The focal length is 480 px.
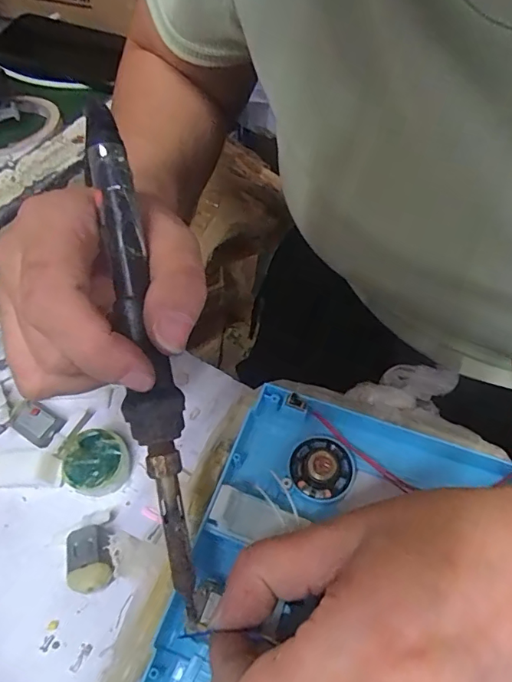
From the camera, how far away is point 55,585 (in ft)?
0.76

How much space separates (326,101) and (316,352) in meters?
0.21

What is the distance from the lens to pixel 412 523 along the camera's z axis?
0.497 ft

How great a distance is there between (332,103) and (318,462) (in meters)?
0.16

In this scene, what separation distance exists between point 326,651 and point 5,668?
173mm

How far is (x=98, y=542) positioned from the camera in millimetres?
228

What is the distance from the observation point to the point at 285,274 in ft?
1.29

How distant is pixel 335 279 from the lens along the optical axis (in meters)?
0.39

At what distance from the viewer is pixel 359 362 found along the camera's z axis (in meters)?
0.38

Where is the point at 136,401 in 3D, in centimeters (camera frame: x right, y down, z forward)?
(-4.4, 2.2, 17.8)

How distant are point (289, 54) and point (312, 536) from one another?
0.704ft

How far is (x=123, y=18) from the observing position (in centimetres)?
52.6

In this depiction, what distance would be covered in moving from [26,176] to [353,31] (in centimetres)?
29.4

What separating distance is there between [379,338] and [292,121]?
19.0 centimetres

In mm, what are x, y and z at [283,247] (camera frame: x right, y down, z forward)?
(22, -77, 396)

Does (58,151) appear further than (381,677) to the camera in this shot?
Yes

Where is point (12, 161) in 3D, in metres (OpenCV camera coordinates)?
(-0.201, -0.148, 0.396)

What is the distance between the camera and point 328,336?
15.30 inches

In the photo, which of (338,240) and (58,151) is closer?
(338,240)

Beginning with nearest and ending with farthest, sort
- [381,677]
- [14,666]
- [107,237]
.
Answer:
[381,677], [107,237], [14,666]

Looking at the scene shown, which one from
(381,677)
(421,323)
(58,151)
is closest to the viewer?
(381,677)

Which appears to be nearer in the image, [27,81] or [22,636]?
[22,636]

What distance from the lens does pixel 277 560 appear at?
0.16 m
